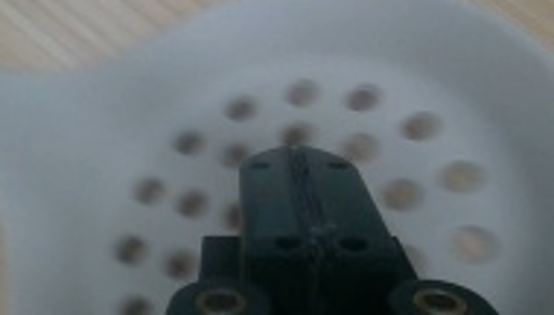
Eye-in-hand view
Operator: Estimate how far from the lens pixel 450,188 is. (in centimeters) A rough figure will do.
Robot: ~15 centimeters
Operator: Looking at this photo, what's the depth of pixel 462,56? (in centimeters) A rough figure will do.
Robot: ~17 centimeters
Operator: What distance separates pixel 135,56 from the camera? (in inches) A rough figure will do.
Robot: ~6 inches
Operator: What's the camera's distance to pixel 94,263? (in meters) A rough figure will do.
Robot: ~0.12 meters
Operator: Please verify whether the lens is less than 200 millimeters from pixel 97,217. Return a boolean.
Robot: True
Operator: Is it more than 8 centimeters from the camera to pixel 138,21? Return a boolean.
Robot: True
